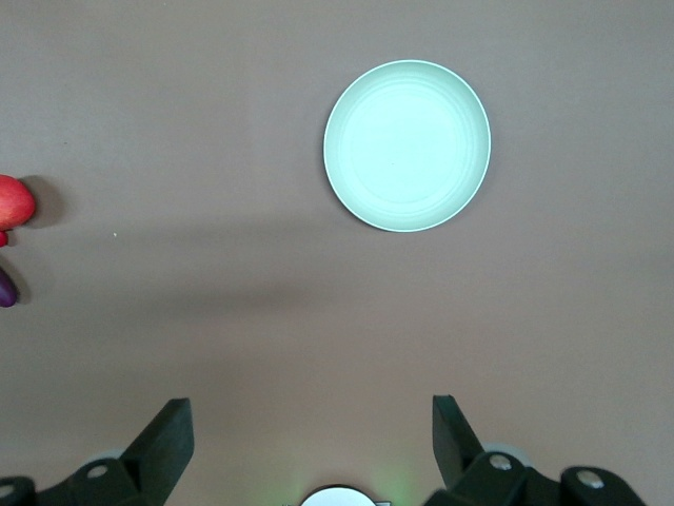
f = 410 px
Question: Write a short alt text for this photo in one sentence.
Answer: A robot gripper's two dark fingers point toward a pale mint-green plate on a plain greyish surface, with red and purple objects partly visible at the left edge.

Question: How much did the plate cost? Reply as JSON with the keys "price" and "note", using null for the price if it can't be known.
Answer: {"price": null, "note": "The photo doesn't show what the plate cost, so I can't tell."}

Question: how wide would u say the green plate at x=407, y=144 is
Answer: 22.6 cm.

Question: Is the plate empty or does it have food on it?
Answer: The plate is empty.

